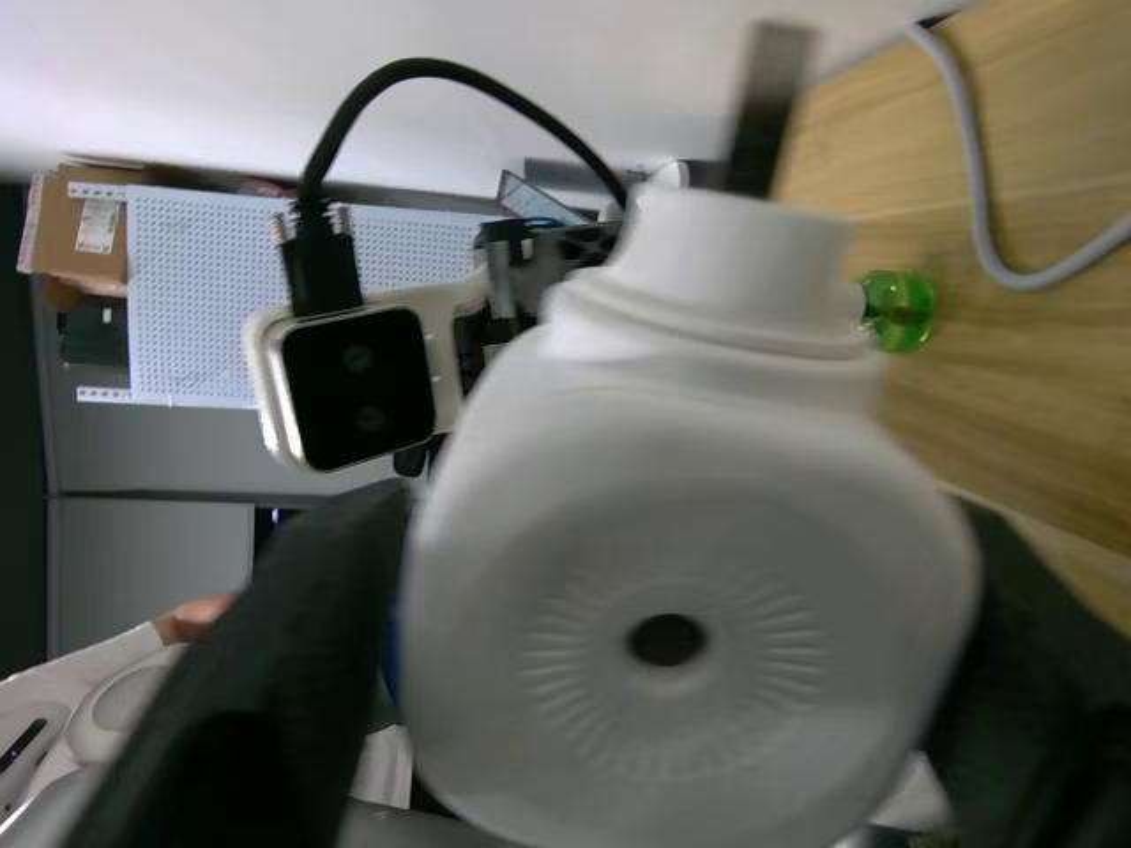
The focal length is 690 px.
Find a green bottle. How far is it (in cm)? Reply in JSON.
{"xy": [896, 295], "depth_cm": 36.9}
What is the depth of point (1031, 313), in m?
0.312
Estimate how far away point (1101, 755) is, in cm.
6.1
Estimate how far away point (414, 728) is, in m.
0.077
